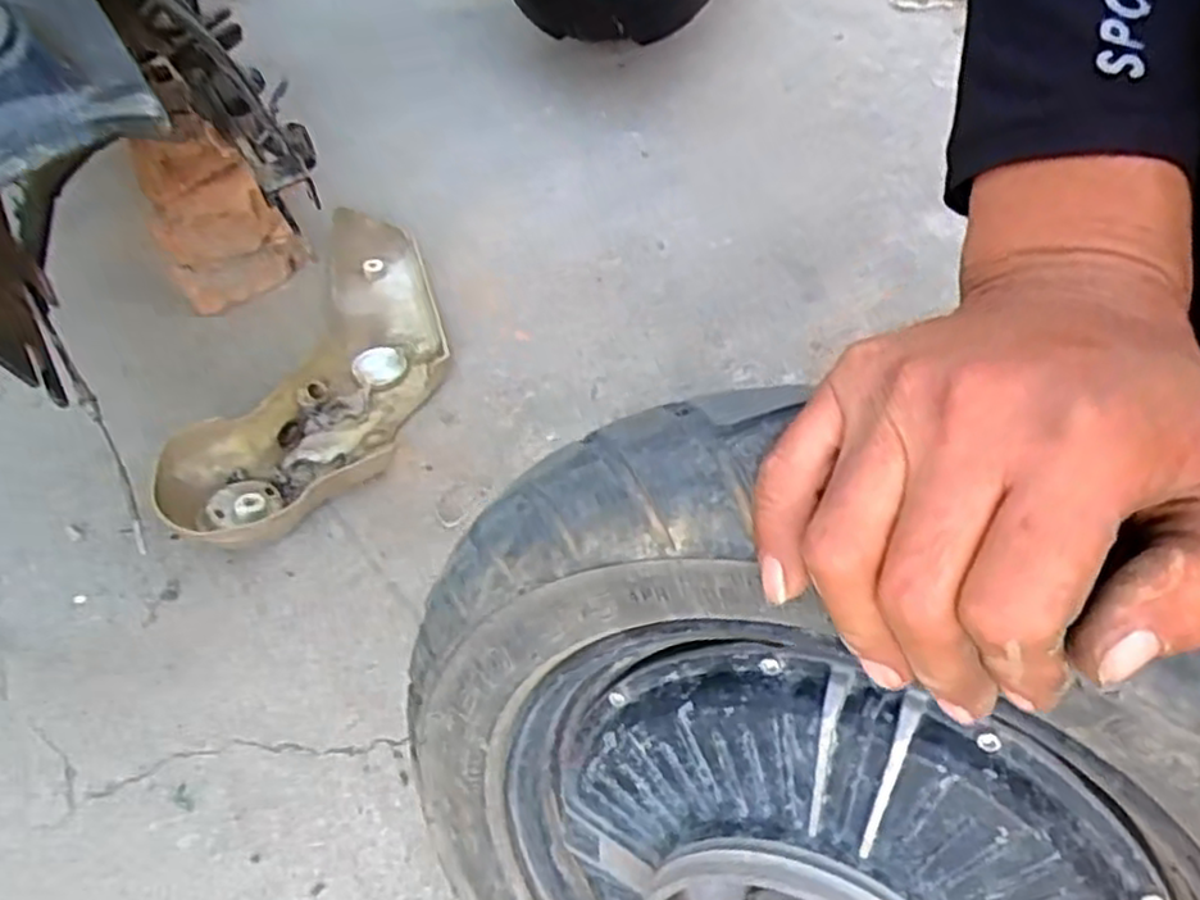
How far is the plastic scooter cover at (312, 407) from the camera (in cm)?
76.7
